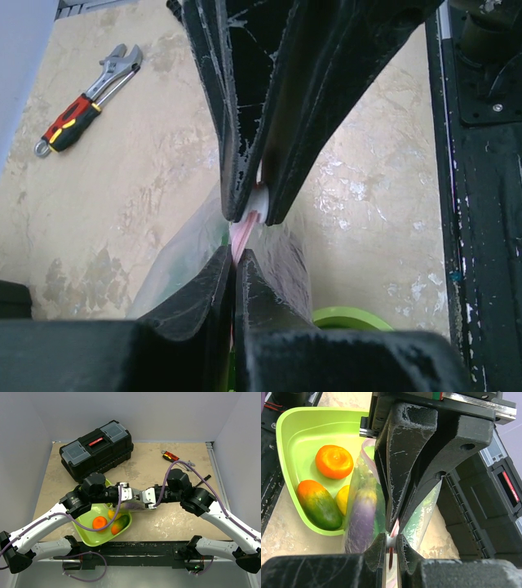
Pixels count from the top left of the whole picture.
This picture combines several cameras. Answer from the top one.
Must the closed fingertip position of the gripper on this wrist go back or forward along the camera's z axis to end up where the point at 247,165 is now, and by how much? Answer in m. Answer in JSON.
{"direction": "back", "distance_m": 0.044}

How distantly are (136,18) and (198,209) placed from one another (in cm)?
42.3

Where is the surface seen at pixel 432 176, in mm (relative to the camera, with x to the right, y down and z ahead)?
(195, -23, 403)

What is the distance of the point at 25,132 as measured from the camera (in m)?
0.636

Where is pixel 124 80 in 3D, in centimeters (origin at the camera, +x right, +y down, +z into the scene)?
(-23.4, -19.7, 59.8)

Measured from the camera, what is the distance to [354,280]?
1.274 feet

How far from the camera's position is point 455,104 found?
16.50 inches

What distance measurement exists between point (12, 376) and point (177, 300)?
0.199 ft

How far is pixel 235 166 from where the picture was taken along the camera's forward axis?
0.105 meters

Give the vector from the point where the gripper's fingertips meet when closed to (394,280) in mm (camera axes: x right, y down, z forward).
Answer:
(153, 64, 229)

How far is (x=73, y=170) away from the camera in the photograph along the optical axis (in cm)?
56.6

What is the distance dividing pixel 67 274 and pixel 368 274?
41.4 cm

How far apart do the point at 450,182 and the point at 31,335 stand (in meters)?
0.430

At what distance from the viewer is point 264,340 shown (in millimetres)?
35

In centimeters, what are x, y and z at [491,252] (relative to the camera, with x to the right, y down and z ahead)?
(23.2, 5.6, 35.6)

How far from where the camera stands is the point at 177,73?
0.572m

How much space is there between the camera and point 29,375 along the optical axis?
31mm

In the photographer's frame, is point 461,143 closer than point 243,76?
No

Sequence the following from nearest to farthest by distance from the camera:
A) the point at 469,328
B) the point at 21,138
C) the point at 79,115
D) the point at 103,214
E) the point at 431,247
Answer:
the point at 469,328, the point at 431,247, the point at 103,214, the point at 79,115, the point at 21,138

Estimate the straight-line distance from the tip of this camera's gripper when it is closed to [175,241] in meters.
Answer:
0.329

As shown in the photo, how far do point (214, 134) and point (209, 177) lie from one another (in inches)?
2.68

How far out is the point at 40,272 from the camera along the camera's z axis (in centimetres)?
51.5

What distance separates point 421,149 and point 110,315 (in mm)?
443

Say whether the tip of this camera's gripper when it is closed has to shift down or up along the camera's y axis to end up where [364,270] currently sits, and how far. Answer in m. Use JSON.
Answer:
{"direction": "down", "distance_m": 0.057}

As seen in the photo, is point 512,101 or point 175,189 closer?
point 512,101

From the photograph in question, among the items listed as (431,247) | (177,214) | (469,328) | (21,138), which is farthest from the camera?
(21,138)
